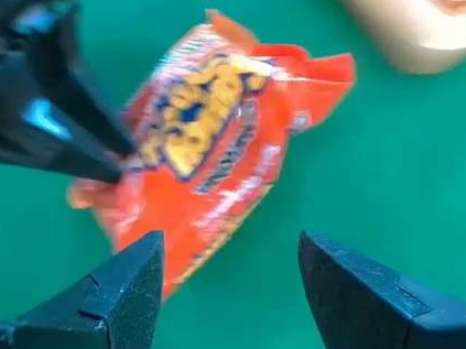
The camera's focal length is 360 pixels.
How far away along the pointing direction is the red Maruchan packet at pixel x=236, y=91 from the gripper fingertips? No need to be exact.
7 cm.
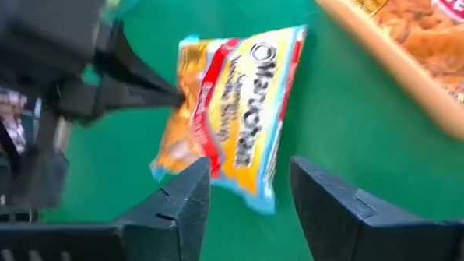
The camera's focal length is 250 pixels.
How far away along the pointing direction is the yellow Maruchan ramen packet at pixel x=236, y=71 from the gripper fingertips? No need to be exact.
10 cm.
